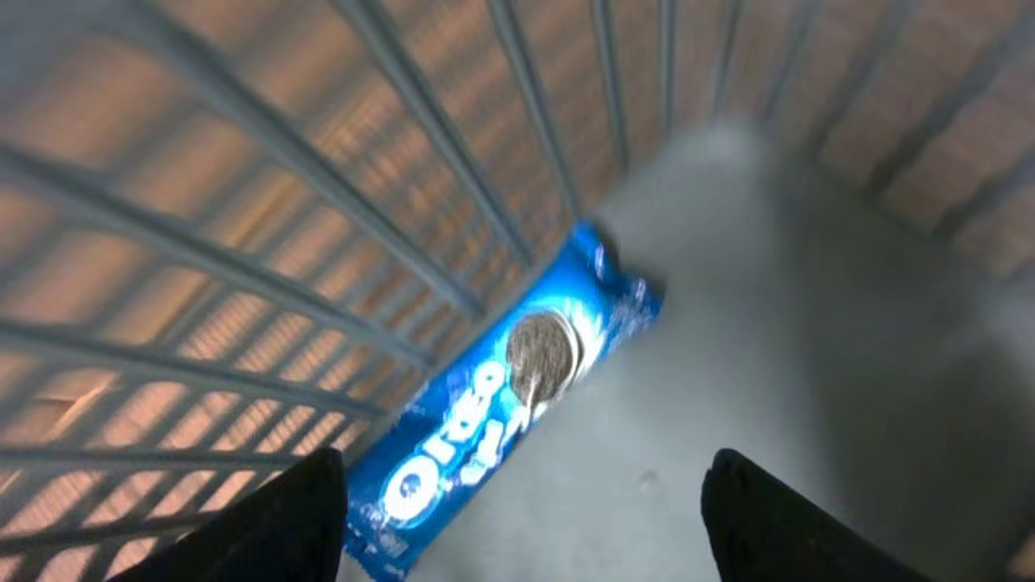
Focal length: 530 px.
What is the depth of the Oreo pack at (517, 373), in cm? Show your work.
Physical size ~ 18.5 cm
Edge pixels: (348, 553), (620, 266)
Size in the image = sqrt((620 - 348)**2 + (553 - 266)**2) = 395 px
Depth = focal length * physical size / size in the image = 530 * 18.5 / 395 = 24.8 cm
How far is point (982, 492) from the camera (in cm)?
21.6
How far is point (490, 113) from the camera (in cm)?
18.4
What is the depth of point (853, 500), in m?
0.226
